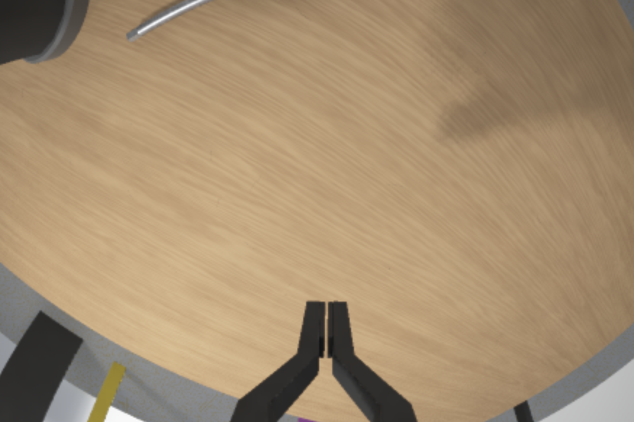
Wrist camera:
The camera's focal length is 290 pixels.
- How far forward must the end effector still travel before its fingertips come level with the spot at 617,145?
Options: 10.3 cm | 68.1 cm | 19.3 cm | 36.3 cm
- 10.3 cm
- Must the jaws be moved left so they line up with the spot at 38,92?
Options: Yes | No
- Yes
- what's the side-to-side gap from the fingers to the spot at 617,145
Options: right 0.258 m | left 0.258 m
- right 0.258 m
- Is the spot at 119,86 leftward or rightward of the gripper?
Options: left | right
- left
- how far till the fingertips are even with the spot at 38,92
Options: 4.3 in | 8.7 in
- 4.3 in
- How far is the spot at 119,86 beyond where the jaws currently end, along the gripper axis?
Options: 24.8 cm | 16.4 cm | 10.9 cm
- 10.9 cm
